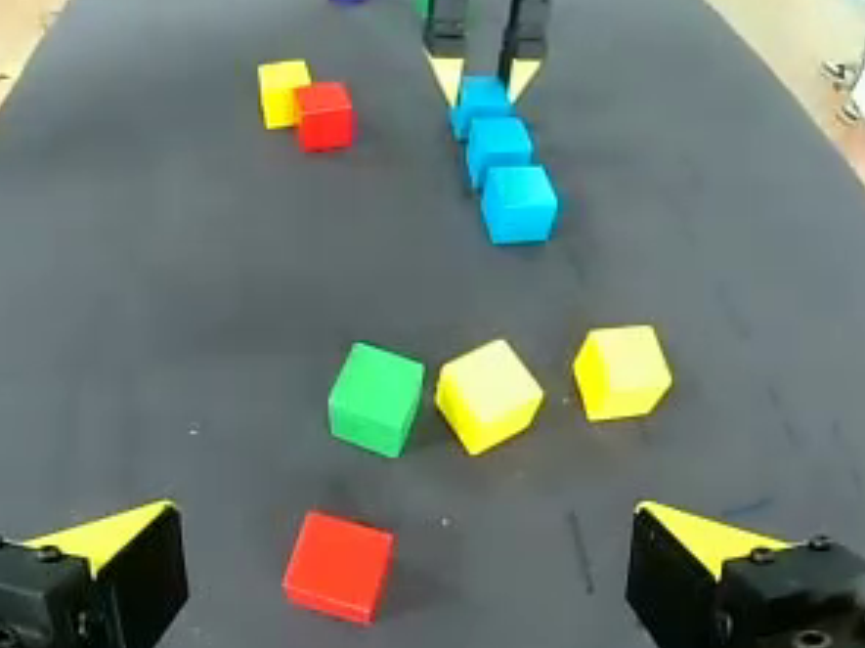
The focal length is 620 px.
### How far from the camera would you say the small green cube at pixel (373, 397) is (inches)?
9.1

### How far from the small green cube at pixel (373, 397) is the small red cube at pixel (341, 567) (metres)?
0.067

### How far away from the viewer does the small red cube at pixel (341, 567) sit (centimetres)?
19.0

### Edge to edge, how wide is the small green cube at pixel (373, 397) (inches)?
1.3

